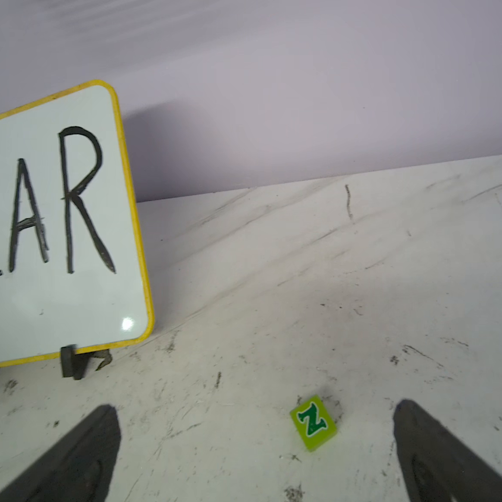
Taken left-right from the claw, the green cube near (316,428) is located 5 cm right.
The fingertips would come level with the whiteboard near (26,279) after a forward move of 23 cm.
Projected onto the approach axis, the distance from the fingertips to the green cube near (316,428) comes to 9 cm.
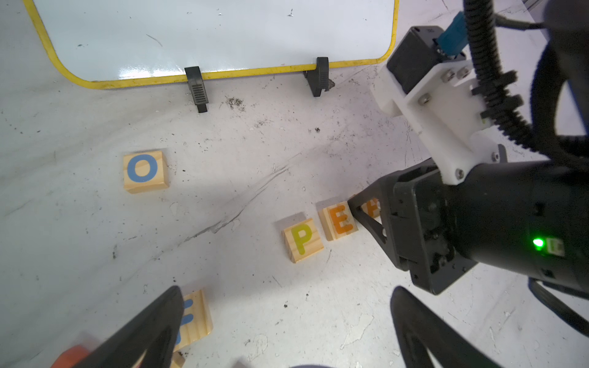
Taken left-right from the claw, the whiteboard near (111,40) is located 15 cm left.
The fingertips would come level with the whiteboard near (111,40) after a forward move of 15 cm.
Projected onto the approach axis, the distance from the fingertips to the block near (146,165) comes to 10 cm.
